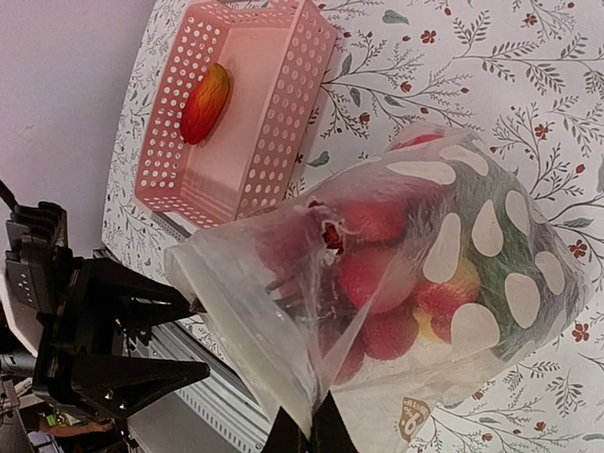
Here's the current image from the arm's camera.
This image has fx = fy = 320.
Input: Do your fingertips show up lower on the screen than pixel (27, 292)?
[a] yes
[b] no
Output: [a] yes
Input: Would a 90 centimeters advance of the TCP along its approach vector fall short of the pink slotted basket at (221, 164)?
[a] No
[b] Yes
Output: [a] No
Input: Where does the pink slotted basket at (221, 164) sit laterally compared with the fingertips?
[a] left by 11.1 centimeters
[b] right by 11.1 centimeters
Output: [a] left by 11.1 centimeters
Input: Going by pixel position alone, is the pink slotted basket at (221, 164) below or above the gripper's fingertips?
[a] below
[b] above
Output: [b] above
